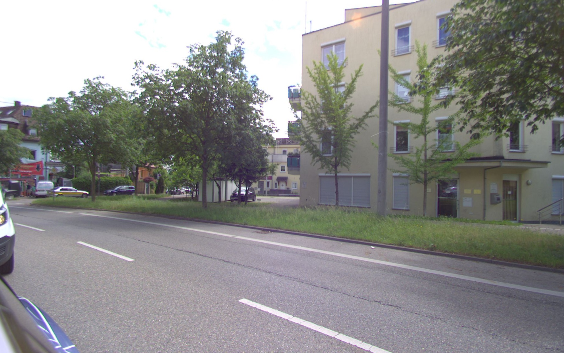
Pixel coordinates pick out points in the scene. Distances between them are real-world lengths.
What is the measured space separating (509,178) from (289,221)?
42.6ft

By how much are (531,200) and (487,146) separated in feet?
13.5

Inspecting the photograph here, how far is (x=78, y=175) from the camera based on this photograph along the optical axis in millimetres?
40240

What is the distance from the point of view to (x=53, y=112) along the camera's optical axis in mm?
20322

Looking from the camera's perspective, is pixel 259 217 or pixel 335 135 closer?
pixel 259 217

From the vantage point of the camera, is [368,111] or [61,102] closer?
[368,111]

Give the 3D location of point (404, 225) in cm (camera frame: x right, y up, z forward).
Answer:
(393, -150, 908)

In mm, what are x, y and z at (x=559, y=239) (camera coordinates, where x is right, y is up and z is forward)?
(6431, -1428, 6691)

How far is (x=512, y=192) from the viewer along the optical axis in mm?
15482

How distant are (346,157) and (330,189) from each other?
4551 millimetres

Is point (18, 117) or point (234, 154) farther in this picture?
point (18, 117)

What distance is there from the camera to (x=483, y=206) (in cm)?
1509

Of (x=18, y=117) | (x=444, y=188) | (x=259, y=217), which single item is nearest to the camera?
(x=259, y=217)

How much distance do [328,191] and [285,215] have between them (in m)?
8.62

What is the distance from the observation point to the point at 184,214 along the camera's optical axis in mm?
13784

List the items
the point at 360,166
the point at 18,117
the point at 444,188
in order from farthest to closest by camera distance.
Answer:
the point at 18,117 → the point at 360,166 → the point at 444,188

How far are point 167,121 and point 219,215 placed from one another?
5331 millimetres

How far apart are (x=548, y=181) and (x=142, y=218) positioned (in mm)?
21060

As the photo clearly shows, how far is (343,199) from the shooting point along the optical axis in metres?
19.3

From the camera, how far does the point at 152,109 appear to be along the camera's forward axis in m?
11.9

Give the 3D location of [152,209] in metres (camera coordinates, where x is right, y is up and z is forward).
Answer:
(-6.78, -1.76, 15.91)

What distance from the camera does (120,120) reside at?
2195 cm

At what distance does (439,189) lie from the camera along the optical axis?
53.5ft
